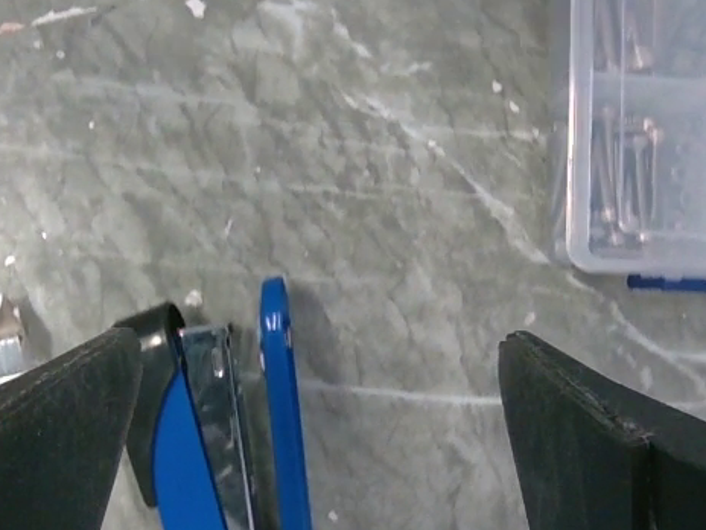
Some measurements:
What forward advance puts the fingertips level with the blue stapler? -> Around 0.6 inches to go.
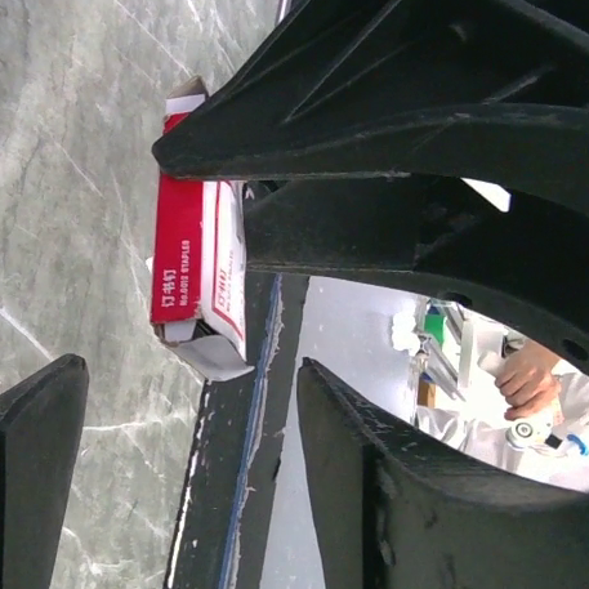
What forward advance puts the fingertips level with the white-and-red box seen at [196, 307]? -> Around 0.2 inches to go.
